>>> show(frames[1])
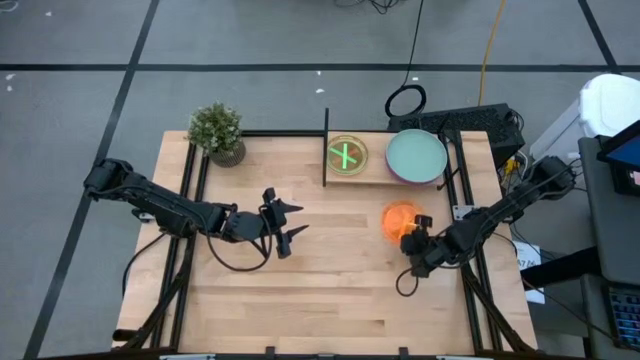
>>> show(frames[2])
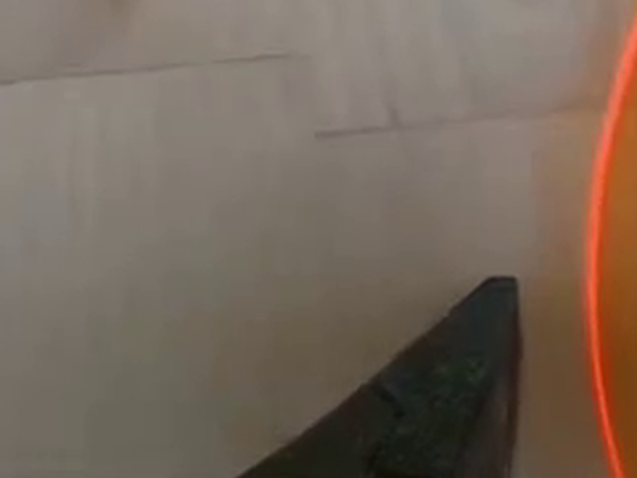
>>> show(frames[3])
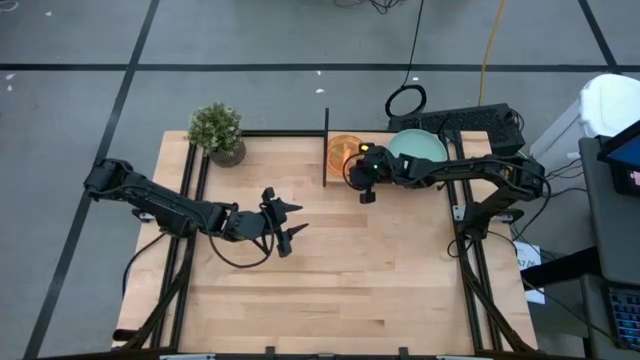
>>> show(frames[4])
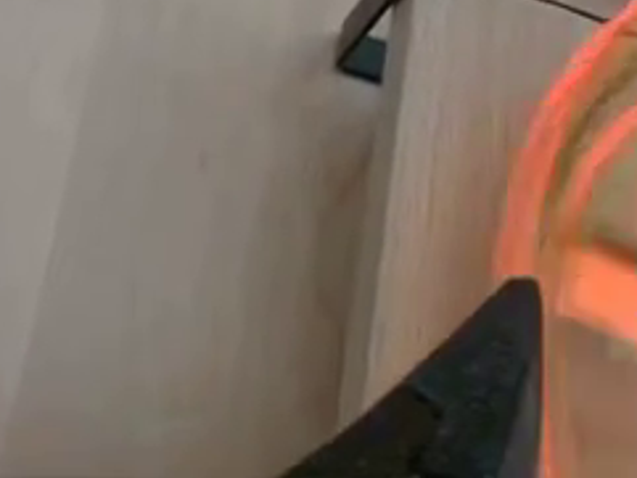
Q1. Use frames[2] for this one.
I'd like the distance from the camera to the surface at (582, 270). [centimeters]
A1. 10.8 centimetres.

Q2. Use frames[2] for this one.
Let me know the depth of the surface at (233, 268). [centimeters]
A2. 11.1 centimetres, roughly.

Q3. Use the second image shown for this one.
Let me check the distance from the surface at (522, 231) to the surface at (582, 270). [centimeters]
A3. About 1.0 centimetres apart.

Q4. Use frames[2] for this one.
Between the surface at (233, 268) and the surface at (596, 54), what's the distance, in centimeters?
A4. Estimated: 5.4 centimetres.

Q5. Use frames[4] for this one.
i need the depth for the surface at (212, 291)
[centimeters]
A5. Approximately 19.0 centimetres.

